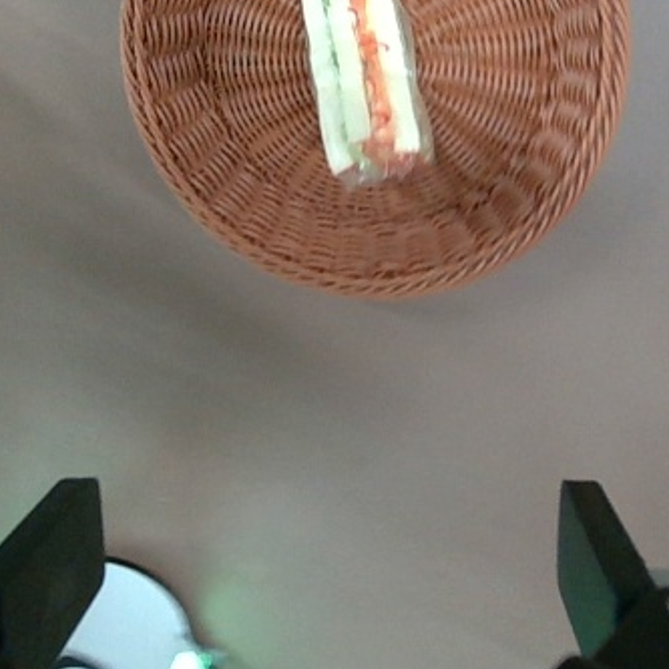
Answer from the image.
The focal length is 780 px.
Hit the wicker basket at <529, 133> sideways toward the farthest side edge of the frame. Which way is that, left or right? -> Left.
Which side, right or left, should the arm veer to avoid clipping the wicker basket at <529, 133>? -> Left.
